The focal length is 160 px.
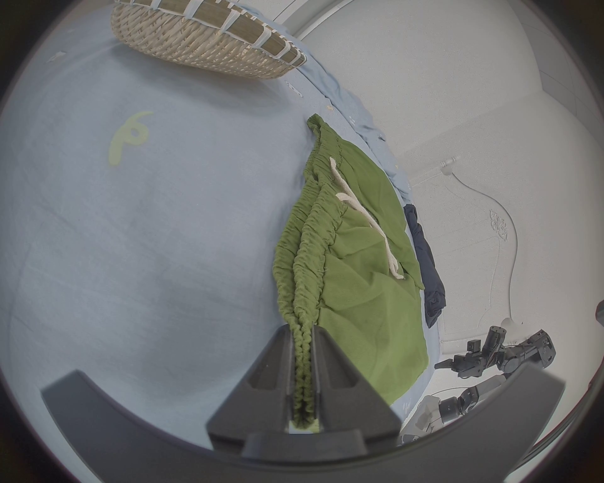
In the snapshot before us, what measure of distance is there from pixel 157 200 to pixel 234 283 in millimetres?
64

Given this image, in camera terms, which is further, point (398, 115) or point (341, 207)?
point (398, 115)

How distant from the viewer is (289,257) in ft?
0.360

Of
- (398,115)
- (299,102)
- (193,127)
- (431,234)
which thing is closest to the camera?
(193,127)

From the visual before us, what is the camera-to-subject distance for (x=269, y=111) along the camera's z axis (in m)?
0.169

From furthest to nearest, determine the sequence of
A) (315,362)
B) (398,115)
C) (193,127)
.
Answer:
(398,115)
(193,127)
(315,362)

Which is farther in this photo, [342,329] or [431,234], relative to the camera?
[431,234]

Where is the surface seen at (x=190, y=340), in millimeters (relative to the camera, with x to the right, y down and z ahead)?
(-54, 48, 62)

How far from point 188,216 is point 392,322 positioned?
0.203 metres

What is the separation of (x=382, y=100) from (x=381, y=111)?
11.2 centimetres

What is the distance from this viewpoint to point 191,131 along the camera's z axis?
0.302 ft

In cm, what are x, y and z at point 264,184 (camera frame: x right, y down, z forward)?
(-3.0, -4.8, 12.8)

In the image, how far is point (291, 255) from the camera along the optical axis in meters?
0.111

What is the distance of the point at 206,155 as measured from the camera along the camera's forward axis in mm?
97

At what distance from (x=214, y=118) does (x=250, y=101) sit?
0.072 m

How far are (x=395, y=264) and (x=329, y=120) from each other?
0.362 metres

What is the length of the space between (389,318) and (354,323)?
0.044 m

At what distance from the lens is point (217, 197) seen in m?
0.096

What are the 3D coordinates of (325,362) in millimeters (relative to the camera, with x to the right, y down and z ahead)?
(10, 52, 60)

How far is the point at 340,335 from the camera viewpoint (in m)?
0.100

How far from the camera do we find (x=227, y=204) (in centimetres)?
10.0

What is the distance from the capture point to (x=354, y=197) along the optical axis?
165 millimetres
